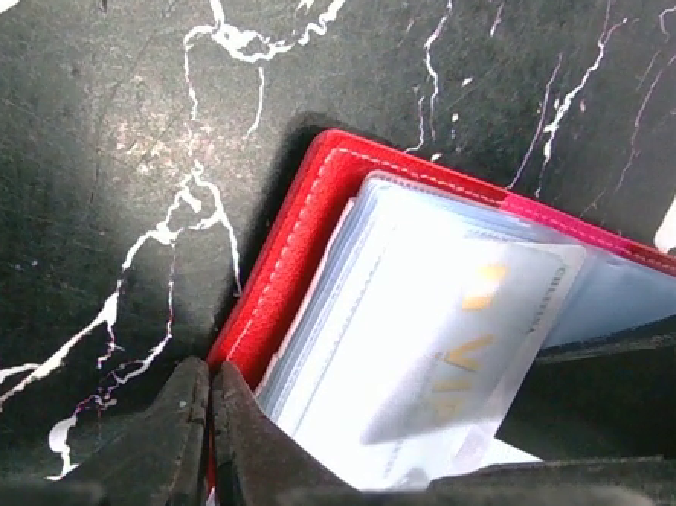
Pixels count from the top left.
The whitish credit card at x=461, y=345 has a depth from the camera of 161 millimetres.
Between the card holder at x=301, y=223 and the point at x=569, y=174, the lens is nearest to the card holder at x=301, y=223.
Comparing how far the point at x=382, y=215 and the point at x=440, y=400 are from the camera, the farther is the point at x=440, y=400.
